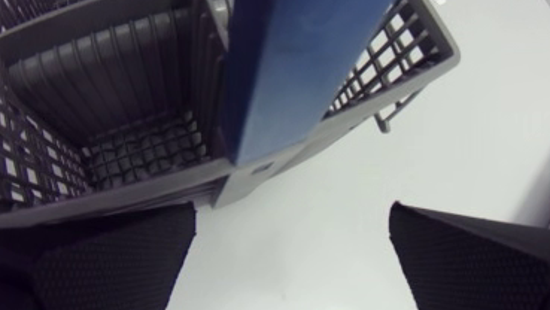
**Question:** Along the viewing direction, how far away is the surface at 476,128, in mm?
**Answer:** 244 mm, roughly.

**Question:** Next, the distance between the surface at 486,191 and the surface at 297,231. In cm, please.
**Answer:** Approximately 15.9 cm.

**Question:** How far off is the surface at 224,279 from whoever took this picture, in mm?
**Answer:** It's 177 mm away.

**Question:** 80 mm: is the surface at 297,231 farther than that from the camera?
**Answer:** Yep

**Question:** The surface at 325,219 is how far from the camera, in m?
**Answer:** I'd estimate 0.198 m.

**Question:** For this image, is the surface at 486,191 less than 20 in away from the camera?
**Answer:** Yep

